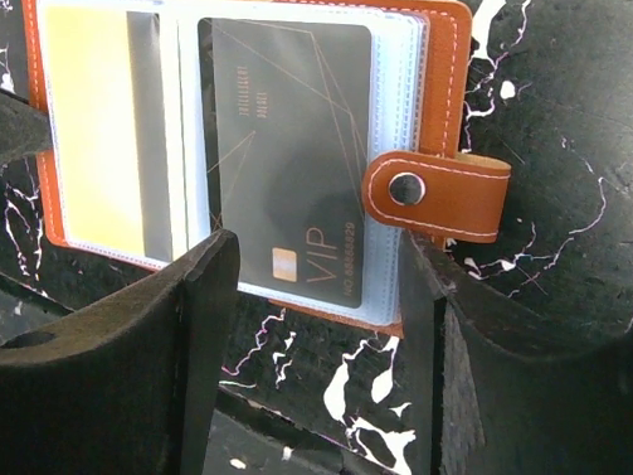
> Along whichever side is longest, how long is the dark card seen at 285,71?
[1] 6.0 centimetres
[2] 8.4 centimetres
2
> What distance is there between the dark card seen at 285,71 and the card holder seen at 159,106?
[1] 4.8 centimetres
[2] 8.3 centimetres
1
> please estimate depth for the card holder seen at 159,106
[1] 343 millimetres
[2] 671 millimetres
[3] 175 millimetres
3
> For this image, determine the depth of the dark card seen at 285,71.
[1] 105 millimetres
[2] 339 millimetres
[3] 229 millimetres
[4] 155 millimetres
4
